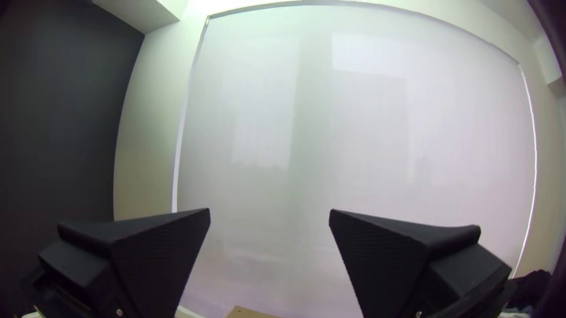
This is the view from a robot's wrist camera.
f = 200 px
[INFO] the pale blind seen at <295, 146> depth estimate: 67.9cm
[INFO] depth to pixel <246, 58>: 75.1cm
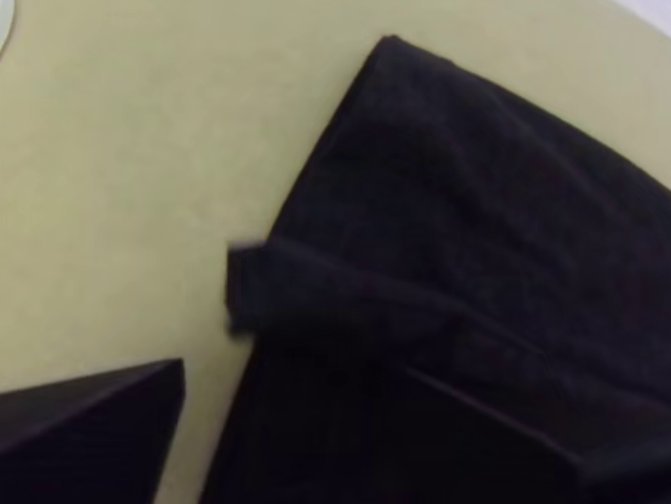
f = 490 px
[INFO] pixel <567, 135> depth estimate: 16.9cm
[INFO] depth to pixel <419, 149>: 15.0cm
